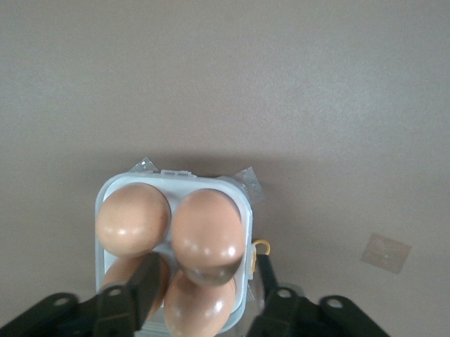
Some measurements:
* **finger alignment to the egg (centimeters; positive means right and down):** [-0.4, 1.0]
